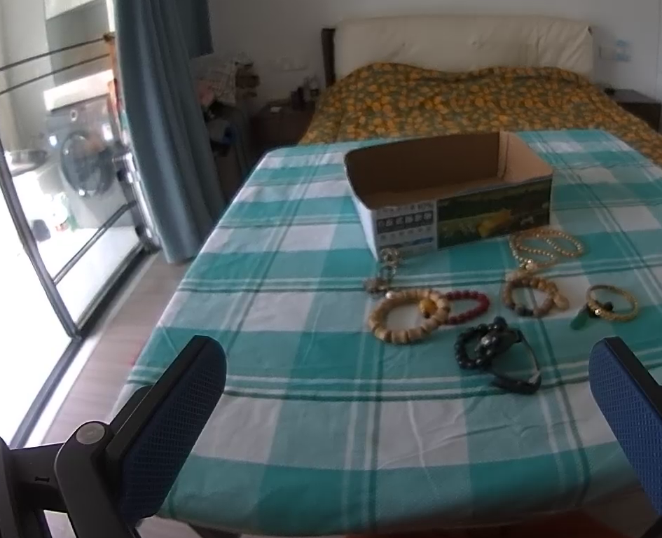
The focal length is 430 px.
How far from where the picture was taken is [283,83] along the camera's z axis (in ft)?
8.90

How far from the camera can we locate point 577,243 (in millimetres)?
540

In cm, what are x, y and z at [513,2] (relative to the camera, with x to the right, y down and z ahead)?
(111.3, -168.6, 218.5)

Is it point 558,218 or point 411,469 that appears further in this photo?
point 558,218

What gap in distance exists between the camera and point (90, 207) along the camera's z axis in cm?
246.3

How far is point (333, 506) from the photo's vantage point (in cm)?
31.1

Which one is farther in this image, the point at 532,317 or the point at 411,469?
the point at 532,317

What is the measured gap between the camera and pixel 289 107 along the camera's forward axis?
8.790 feet

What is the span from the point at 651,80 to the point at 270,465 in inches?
133.73

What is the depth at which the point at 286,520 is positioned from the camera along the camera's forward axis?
0.31m

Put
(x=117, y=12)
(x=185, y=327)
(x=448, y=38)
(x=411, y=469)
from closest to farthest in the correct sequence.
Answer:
(x=411, y=469)
(x=185, y=327)
(x=117, y=12)
(x=448, y=38)

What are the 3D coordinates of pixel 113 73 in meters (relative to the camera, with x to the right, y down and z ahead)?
(-1.167, -0.939, 1.867)

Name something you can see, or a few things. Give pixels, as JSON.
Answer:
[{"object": "empty cardboard box", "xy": [449, 188]}]

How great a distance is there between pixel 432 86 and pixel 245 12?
1369 millimetres

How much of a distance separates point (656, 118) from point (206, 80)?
2.91 metres

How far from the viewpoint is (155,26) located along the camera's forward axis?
167.3 centimetres

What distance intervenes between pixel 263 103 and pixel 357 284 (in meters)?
2.55

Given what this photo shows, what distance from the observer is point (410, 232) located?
564mm
